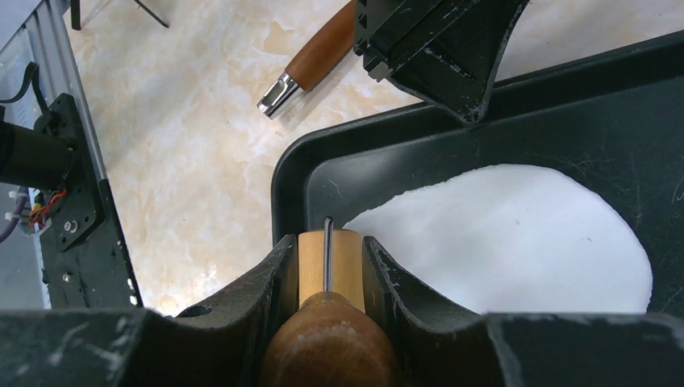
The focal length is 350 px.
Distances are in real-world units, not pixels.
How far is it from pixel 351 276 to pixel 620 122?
0.18 metres

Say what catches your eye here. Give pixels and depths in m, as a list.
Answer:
- black tray (292, 173): 0.266 m
- wooden rolling pin (331, 355): 0.065 m

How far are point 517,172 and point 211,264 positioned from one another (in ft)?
0.81

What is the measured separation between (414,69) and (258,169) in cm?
16.5

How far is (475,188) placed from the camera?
213 mm

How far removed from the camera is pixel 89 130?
412mm

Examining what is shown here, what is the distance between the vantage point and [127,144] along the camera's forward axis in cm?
37.9

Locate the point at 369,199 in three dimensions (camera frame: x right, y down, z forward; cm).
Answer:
(1.9, 0.3, 24.9)

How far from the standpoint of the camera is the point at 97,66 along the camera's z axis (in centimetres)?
43.3

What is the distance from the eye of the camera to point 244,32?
1.093 ft

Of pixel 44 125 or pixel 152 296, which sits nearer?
pixel 152 296

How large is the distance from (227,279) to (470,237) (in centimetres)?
19.4

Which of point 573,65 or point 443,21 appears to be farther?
point 573,65

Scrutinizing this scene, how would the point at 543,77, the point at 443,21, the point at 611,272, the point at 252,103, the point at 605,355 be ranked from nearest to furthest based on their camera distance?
1. the point at 605,355
2. the point at 443,21
3. the point at 611,272
4. the point at 543,77
5. the point at 252,103

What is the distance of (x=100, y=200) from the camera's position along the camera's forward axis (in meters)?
0.38

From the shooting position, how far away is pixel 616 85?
193 millimetres

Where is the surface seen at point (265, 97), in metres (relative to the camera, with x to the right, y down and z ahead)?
(-0.061, -0.078, 0.276)

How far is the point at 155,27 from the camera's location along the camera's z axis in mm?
395
